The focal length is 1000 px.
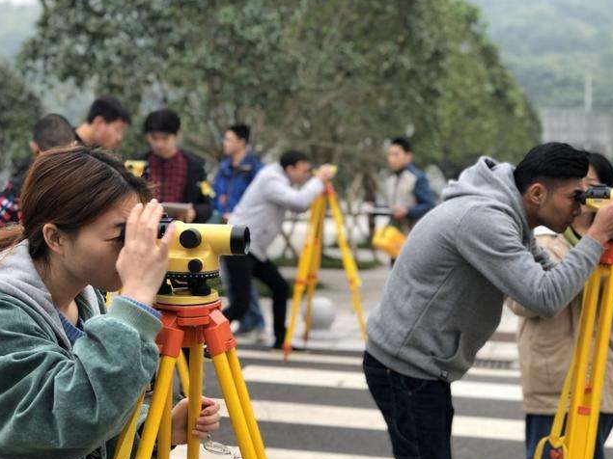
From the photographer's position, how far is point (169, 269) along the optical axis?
2.08m

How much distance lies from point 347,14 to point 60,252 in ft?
38.6

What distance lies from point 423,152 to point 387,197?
32.7ft

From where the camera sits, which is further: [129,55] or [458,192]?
[129,55]

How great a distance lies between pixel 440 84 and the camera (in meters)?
15.7

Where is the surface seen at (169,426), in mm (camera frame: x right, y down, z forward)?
(-316, 454, 2308)

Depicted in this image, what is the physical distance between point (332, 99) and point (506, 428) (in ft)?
26.5

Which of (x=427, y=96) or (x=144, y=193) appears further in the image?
(x=427, y=96)

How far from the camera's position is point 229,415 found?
2283mm

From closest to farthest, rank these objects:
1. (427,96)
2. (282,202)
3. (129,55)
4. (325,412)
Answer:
1. (325,412)
2. (282,202)
3. (129,55)
4. (427,96)

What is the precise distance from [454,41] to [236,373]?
21.4m

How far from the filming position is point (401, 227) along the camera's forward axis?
966 centimetres

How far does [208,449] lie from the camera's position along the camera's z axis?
239 centimetres

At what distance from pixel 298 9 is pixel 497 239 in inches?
388

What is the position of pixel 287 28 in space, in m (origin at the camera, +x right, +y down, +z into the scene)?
(-0.24, -2.53, 12.61)

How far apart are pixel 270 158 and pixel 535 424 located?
13.6 m

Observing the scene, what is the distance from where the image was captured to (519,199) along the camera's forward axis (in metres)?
3.33

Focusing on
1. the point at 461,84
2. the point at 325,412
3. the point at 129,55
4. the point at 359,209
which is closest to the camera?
the point at 325,412

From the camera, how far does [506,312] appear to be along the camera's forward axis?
36.9ft

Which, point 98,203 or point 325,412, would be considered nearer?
point 98,203

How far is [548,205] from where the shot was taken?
10.8ft

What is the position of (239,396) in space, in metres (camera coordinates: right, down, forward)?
(-0.15, 0.38, 2.29)

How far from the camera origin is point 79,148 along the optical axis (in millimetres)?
2134
